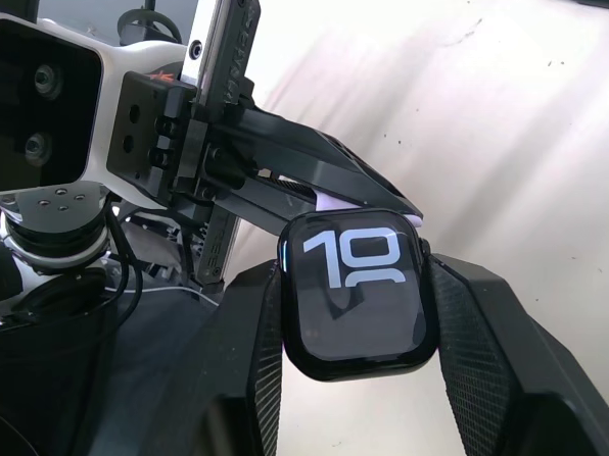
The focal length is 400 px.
Input: What is the depth value of the spot at pixel (64, 209)?
Output: 24.6 cm.
Input: Can you tell how far the watch is from the camera?
Output: 9.1 cm.
Input: Tell me the distance from the viewpoint to the spot at pixel (394, 296).
Output: 9.0 cm.
